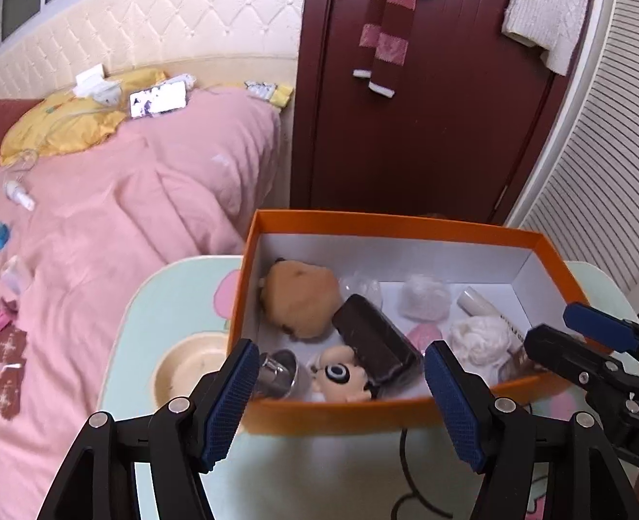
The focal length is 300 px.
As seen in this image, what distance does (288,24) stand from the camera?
60.1 cm

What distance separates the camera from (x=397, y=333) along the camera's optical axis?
0.515ft

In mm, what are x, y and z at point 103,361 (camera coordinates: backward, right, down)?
(-221, -212, 95)

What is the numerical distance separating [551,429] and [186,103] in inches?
32.76

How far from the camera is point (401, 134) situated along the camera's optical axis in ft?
2.65

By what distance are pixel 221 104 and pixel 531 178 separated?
0.97 m

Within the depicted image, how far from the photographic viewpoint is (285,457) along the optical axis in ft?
0.46

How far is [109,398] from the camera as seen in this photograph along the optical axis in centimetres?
14.9

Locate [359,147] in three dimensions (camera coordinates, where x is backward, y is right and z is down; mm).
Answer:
(-855, 118, -342)

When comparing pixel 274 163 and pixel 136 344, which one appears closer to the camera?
pixel 136 344

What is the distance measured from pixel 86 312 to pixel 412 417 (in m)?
0.32

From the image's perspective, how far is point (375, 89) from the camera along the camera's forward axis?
0.64m

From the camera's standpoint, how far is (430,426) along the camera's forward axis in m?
0.16

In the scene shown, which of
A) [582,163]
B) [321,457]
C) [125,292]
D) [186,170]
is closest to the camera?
[321,457]

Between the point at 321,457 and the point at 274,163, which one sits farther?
the point at 274,163

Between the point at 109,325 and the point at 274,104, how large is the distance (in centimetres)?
63.9

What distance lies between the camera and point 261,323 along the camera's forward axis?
7.93 inches
